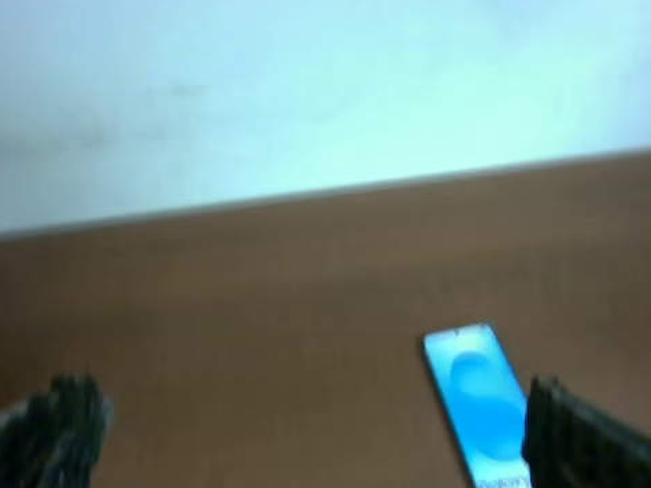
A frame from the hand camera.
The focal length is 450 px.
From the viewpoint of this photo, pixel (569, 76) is 54.3 cm away.
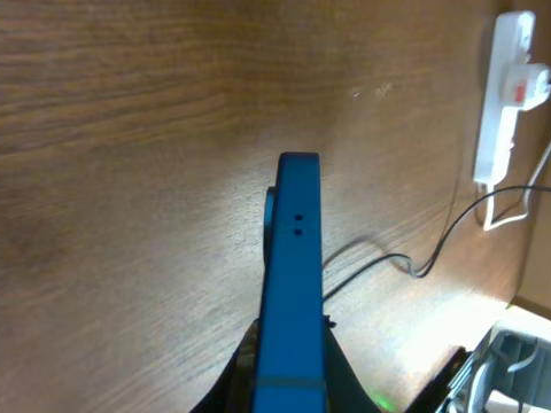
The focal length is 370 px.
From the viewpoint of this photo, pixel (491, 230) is 59.9 cm away.
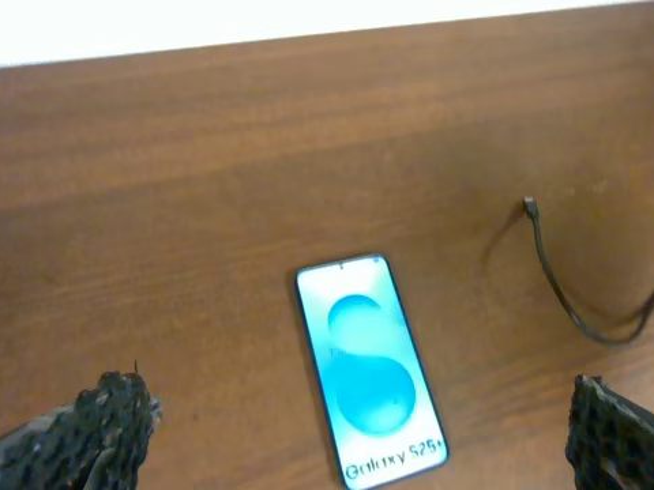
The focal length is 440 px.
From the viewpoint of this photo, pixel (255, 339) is 32.8 cm away.
